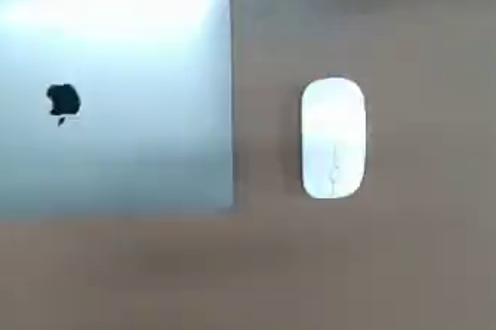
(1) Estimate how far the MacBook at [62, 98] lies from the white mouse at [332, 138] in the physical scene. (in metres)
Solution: 0.249 m
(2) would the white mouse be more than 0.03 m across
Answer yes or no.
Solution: yes
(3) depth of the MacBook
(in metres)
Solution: 0.520 m
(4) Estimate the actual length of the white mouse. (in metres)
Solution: 0.112 m
